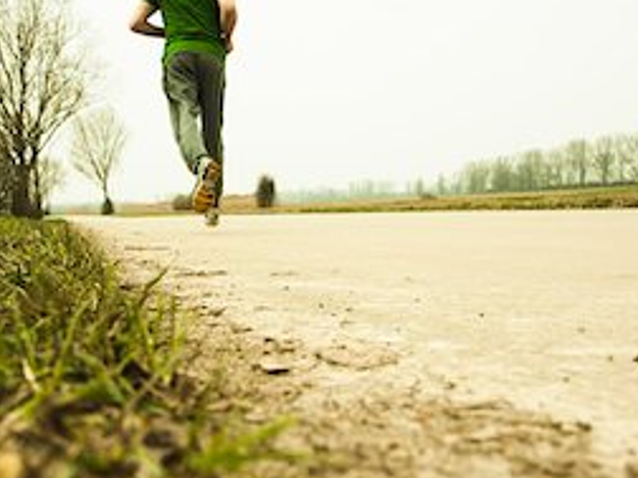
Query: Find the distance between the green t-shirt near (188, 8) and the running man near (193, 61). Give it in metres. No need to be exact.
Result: 0.3
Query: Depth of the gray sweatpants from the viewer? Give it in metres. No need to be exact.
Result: 4.4
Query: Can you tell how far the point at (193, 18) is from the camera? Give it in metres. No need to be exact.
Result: 4.4
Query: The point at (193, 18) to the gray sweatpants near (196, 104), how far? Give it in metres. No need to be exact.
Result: 0.5
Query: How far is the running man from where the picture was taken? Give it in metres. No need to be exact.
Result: 4.4
